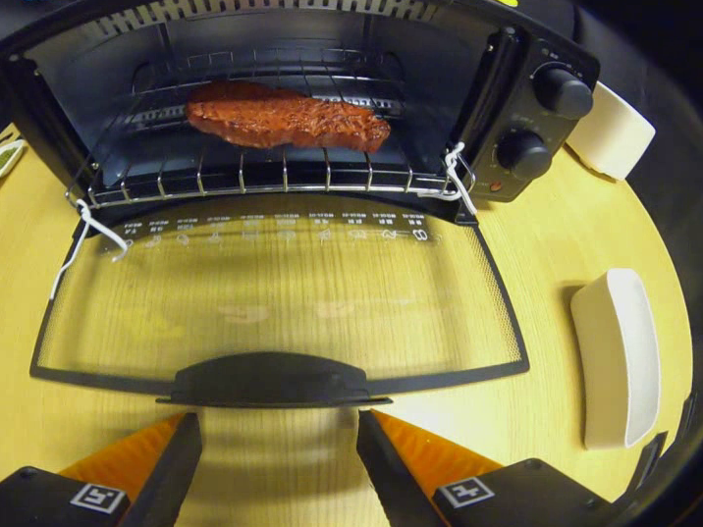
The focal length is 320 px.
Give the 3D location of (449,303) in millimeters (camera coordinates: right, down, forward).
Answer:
(66, 29, 207)

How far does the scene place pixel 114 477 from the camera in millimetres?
58

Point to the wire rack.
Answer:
(255, 177)

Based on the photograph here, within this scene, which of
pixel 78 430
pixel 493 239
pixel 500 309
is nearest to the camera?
pixel 78 430

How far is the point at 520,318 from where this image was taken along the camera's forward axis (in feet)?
0.70

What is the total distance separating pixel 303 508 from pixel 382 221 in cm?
21.9

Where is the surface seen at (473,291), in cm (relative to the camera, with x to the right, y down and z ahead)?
(8.8, 2.1, 21.7)

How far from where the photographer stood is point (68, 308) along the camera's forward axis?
0.16 metres

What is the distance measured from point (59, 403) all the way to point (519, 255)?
37.1 cm

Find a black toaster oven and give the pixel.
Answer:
[525, 113]

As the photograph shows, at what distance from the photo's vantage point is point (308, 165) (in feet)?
0.63

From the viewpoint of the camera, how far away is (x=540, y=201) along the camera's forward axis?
0.29 meters

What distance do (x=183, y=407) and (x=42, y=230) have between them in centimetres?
22.8

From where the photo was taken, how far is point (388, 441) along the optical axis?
11.2cm

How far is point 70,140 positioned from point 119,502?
0.22 m

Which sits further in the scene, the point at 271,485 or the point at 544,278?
the point at 544,278

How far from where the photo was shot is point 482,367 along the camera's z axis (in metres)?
0.19

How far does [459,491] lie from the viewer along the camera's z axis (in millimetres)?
65

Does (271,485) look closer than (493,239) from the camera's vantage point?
Yes

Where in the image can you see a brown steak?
(285, 120)

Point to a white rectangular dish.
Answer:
(614,358)
